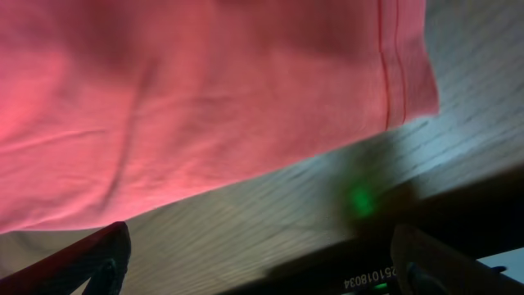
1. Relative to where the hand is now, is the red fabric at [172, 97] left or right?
The answer is left.
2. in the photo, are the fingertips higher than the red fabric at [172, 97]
No.
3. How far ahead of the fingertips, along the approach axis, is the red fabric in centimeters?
Roughly 5.8 cm.
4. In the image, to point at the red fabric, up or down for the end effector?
Direction: up.
